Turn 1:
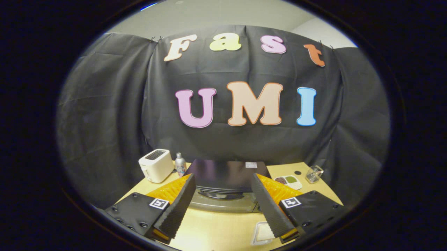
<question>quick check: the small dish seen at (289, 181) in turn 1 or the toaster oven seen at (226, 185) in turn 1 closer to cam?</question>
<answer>the toaster oven</answer>
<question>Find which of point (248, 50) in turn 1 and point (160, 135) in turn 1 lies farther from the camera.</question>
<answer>point (160, 135) in turn 1</answer>
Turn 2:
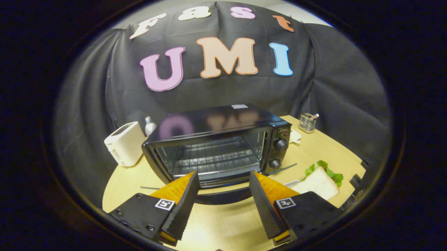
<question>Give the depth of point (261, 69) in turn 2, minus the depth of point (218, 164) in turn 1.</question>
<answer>141 mm</answer>
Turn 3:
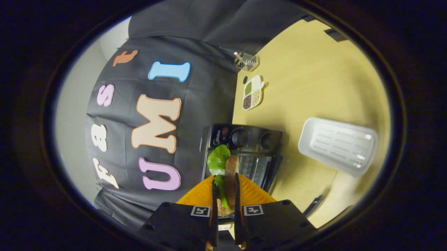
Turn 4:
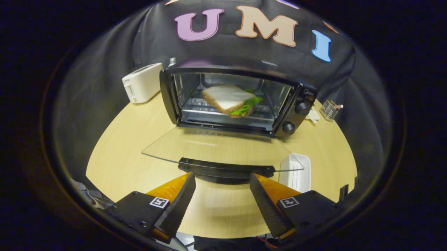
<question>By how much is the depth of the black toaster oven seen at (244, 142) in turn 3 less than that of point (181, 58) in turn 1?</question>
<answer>477 mm</answer>
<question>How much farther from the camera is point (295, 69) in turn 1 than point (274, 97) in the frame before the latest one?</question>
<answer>263 mm</answer>
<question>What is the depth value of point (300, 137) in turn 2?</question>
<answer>486 mm</answer>
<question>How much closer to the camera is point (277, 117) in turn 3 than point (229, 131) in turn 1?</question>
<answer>440 mm</answer>
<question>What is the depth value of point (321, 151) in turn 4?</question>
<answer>281 mm</answer>
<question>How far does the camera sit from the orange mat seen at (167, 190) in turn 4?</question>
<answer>88 mm</answer>
